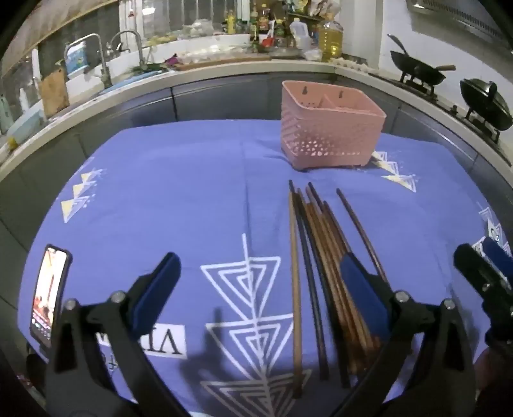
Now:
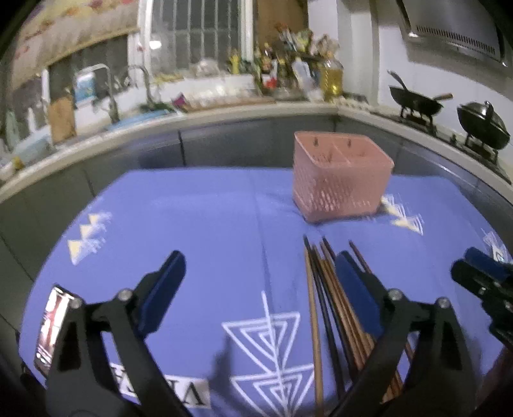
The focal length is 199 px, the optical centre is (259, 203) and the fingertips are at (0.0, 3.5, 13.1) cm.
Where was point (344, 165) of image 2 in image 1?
[333, 114]
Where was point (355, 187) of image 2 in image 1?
[345, 135]
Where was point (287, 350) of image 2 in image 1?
[265, 295]
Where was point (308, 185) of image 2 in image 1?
[295, 132]
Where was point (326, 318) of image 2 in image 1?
[308, 263]
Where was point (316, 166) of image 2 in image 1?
[304, 112]
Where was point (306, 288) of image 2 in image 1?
[288, 230]
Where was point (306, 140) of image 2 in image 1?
[294, 89]
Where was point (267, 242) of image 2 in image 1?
[251, 186]
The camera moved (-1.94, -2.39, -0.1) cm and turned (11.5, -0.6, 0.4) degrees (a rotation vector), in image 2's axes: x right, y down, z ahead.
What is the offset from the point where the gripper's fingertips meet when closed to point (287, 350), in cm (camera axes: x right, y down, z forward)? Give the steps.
Match in image 1: (265, 295)
Lens distortion: too large to triangulate
Estimated depth ≈ 15.6 cm
Right of the camera ≈ 2.8 cm
Down from the camera ≈ 14.5 cm
Offset = (right, down, depth) - fingertips = (2.8, 14.5, 15.6) - (0.0, 3.5, 13.1) = (2.8, 11.0, 2.5) cm
Would the fingertips close on that exact spot? no
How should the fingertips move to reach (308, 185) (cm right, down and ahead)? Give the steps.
Match in image 1: (295, 132)
Lens distortion: small
Corrected for the turn = (295, 132) rotated by (-11.5, 0.6, -0.4) degrees = (295, 174)
Shift in x = 295 - 308 = -13 px
Pixels from centre = 295 - 259 = 36 px
Depth = (focal length × move right - pixels from centre × move ahead) / shift = (199 × (-1.94) - 36 × (-0.1)) / (-13) = (-386.06 - (-3.6)) / (-13) = -382.46 / (-13) = 29.4 cm
Right of the camera ≈ 7.4 cm
Down from the camera ≈ -2.7 cm
Offset = (right, down, depth) - fingertips = (7.4, -2.7, 29.4) - (0.0, 3.5, 13.1) = (7.4, -6.2, 16.3) cm
Would the fingertips close on that exact spot? no
